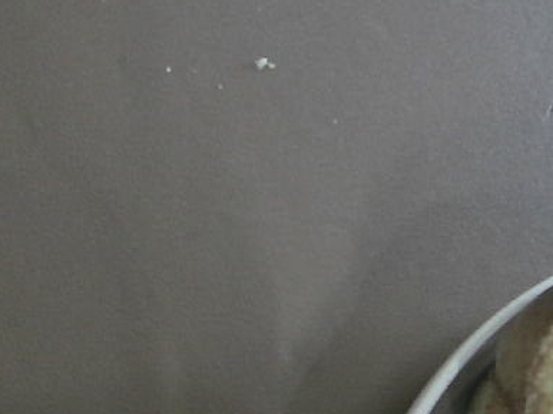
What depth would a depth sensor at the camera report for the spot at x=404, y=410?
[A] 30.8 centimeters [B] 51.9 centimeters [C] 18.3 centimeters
C
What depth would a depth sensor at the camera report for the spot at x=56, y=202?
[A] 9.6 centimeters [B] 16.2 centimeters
B
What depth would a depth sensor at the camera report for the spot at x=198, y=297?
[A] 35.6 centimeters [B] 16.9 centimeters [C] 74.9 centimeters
B
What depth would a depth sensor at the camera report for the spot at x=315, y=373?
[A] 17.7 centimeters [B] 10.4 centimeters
A
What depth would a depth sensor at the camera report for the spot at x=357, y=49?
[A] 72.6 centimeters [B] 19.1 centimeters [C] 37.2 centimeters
B
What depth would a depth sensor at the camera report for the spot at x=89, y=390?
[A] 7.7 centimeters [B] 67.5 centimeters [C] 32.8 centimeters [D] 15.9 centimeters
D
